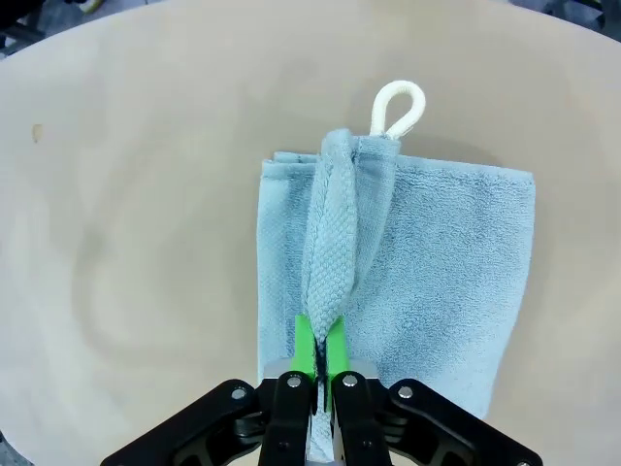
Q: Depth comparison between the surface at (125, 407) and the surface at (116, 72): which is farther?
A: The surface at (125, 407).
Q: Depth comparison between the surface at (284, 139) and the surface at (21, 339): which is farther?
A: The surface at (21, 339).
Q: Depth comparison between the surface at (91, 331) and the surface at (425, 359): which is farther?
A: The surface at (91, 331).
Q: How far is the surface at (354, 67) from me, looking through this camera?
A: About 20.9 centimetres.
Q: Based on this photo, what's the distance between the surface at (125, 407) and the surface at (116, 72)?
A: About 31.4 centimetres.
